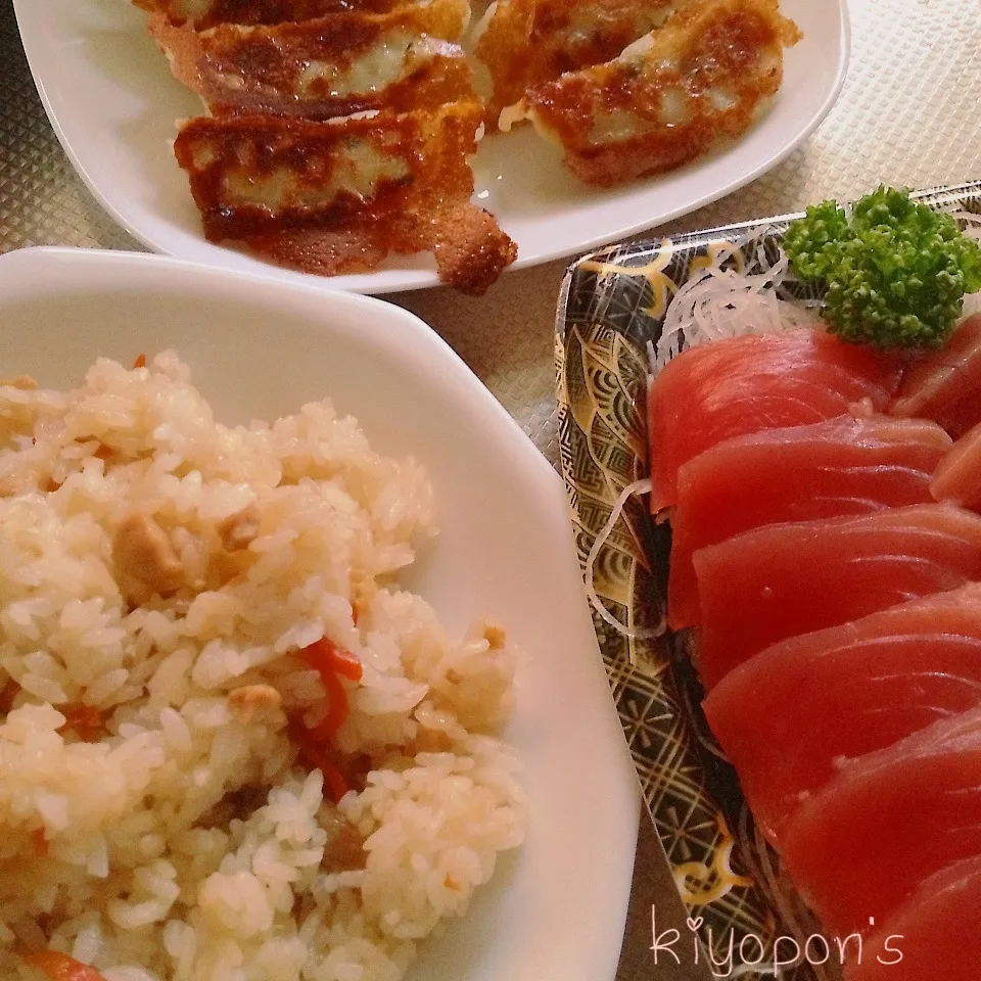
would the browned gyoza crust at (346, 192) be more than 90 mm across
No
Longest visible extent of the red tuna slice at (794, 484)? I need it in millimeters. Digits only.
59
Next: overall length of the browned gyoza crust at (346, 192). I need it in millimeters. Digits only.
83
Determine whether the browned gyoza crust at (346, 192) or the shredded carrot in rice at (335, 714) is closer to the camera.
shredded carrot in rice
